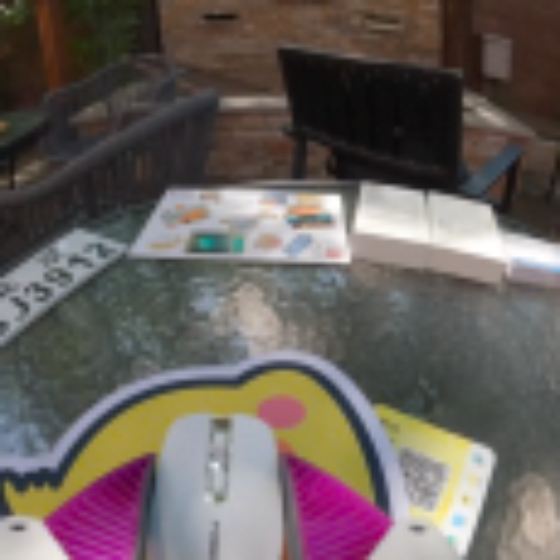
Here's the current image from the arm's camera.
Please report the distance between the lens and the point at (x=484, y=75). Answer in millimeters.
It's 3567 millimeters away.
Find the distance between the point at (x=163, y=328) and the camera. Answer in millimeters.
It's roughly 314 millimeters from the lens.
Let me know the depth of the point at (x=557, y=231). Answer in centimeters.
That's 202.2 centimeters.
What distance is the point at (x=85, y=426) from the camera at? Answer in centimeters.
The point at (x=85, y=426) sits about 23.4 centimeters away.
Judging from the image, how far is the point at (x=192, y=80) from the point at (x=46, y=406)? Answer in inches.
152.4 inches
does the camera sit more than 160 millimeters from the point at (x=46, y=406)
yes
